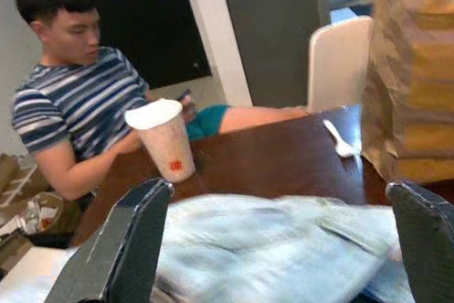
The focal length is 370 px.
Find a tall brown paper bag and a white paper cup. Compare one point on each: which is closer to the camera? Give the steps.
Tall brown paper bag: at (451, 98), depth: about 38.6 cm
White paper cup: at (159, 123), depth: about 57.4 cm
Compare the depths: 38.6 < 57.4
Closer: tall brown paper bag
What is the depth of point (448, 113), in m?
0.395
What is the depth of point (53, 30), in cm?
103.1
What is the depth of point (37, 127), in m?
1.002
